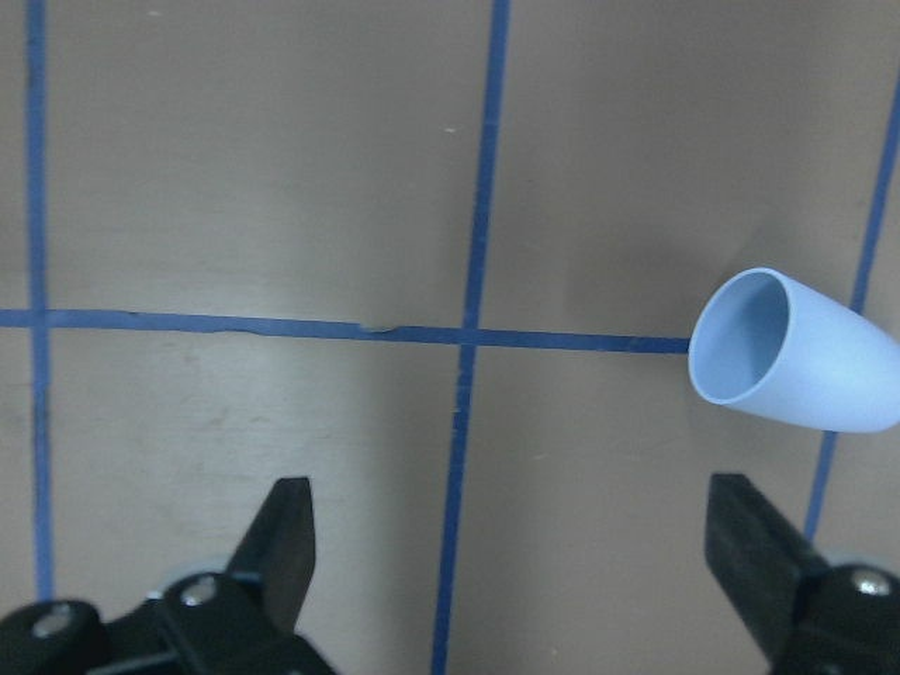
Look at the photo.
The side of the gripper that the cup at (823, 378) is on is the right.
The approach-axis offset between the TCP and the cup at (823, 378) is 7.1 inches.
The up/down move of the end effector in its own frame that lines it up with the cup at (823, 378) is 0.8 inches down.
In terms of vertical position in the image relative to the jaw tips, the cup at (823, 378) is further up.
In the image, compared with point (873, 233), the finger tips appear lower.
